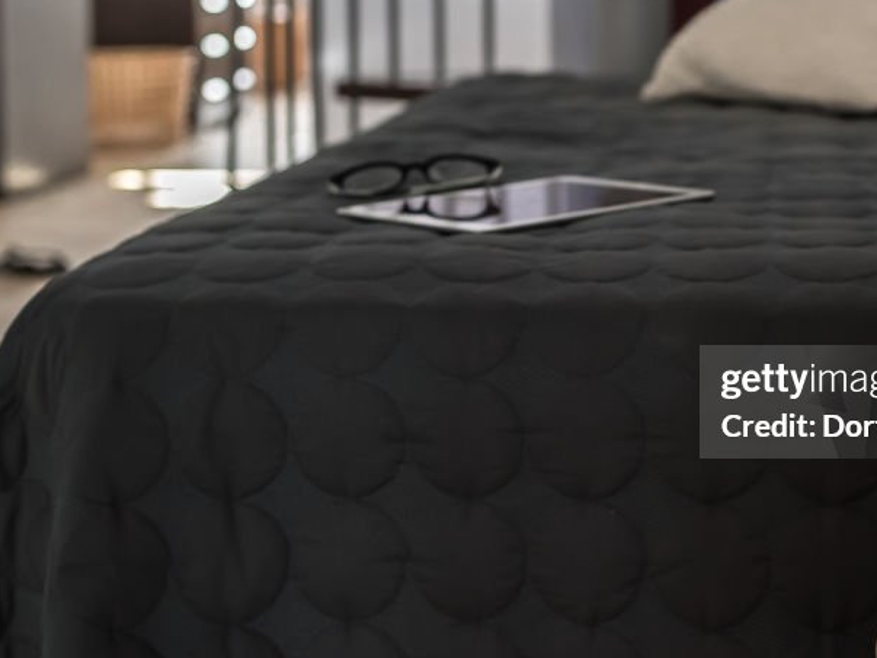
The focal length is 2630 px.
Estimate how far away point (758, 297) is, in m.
1.638
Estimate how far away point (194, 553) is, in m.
1.607
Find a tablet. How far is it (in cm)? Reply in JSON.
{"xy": [521, 204], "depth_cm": 186.9}
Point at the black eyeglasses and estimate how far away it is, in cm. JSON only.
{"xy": [409, 171], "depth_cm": 196.3}
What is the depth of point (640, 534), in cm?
159.7
